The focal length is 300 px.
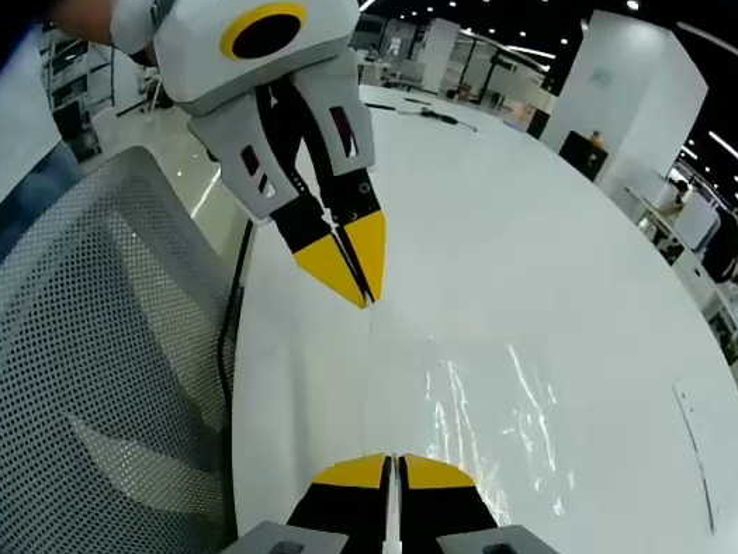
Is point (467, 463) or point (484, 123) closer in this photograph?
point (467, 463)

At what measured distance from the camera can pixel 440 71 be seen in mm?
3541

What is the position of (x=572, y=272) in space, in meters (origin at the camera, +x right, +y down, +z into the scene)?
(0.323, -0.016, 0.395)

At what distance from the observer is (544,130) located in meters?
1.880

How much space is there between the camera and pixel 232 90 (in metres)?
0.104

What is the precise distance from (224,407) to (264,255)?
156mm

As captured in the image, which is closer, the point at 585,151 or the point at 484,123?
the point at 484,123

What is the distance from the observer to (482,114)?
1325 mm

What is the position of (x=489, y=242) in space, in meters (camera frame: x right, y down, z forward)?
(0.168, -0.051, 0.391)

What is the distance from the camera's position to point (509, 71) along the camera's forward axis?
3.210 m

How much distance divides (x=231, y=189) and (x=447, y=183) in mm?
443

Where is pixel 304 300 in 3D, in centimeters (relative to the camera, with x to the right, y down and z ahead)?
(-5.8, 2.0, 26.4)

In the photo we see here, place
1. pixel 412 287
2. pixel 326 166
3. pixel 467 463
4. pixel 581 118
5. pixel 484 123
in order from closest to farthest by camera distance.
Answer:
pixel 326 166 < pixel 467 463 < pixel 412 287 < pixel 484 123 < pixel 581 118

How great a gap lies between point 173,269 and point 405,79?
446.3 centimetres

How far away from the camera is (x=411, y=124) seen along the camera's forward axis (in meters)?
0.770

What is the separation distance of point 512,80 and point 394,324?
183.20 inches

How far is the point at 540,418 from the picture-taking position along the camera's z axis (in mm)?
212

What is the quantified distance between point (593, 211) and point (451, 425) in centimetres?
82.5

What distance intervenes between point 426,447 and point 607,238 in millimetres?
710

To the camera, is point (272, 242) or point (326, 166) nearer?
point (326, 166)

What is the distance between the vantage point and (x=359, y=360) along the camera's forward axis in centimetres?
23.0

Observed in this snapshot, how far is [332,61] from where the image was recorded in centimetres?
11.7

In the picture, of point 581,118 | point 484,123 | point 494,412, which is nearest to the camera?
point 494,412
